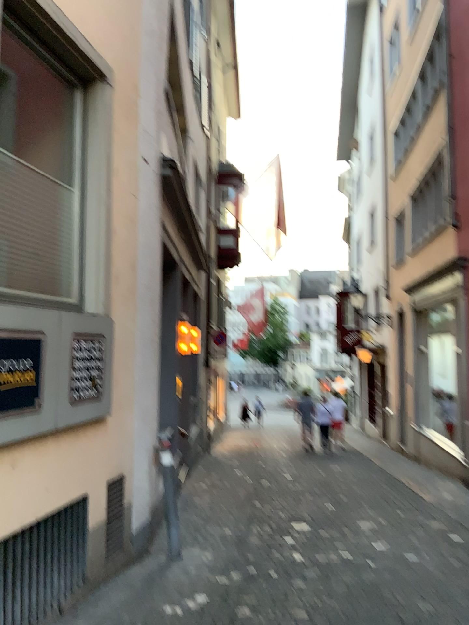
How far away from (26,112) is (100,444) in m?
2.49

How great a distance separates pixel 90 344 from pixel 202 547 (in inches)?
90.4

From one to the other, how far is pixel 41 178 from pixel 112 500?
2333mm

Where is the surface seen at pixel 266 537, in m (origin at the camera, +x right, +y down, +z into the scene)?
(0.30, 2.14, 4.80)

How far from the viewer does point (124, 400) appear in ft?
13.2

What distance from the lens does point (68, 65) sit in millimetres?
3631

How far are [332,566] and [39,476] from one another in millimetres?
2546

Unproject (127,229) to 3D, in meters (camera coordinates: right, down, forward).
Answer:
(-0.85, -0.61, 4.17)

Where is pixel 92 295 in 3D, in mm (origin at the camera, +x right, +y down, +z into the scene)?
(-989, -72, 3656)

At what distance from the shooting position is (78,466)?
10.9 ft

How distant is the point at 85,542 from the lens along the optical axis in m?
3.43

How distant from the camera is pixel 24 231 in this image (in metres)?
3.11

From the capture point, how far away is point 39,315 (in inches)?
116

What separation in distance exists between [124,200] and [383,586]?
3.53 m

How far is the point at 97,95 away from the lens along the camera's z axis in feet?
12.6

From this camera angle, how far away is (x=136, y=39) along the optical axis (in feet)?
14.1

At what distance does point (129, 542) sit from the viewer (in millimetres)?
4074
